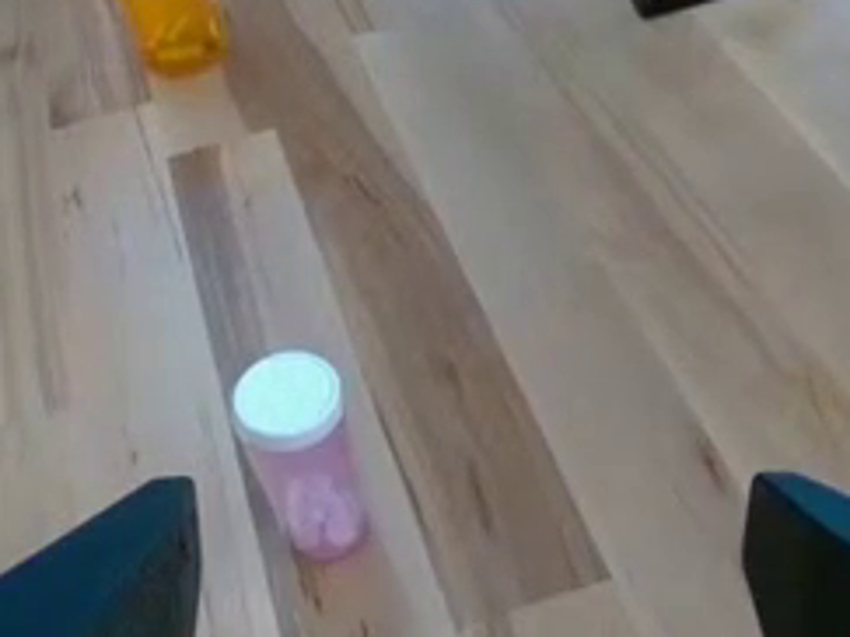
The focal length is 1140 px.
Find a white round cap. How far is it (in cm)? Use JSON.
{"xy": [285, 400], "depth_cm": 27.5}
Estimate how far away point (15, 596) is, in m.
0.079
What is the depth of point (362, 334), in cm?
37.1
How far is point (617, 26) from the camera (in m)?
0.468
